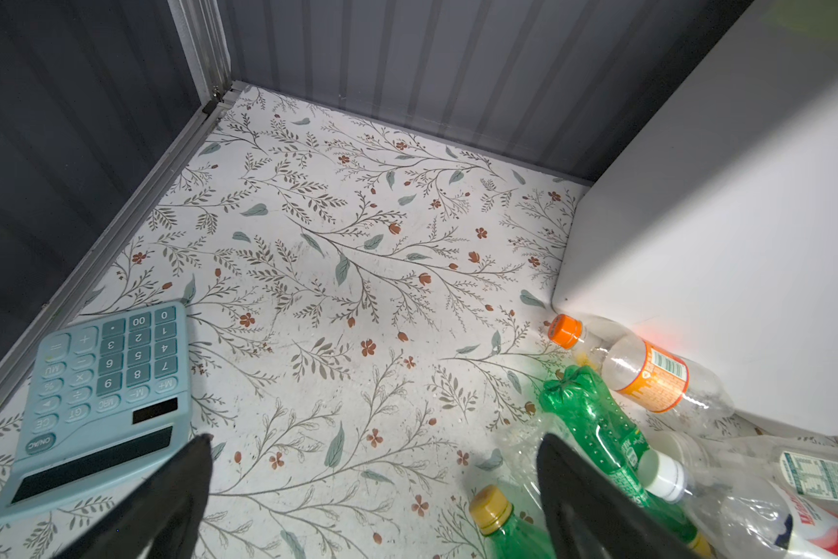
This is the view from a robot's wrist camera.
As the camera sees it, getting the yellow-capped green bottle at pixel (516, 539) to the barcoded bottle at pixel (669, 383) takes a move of 16 centimetres to the right, 9 centimetres up and 5 centimetres forward.
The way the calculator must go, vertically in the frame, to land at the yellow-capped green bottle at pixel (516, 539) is down.
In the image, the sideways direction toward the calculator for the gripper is left.
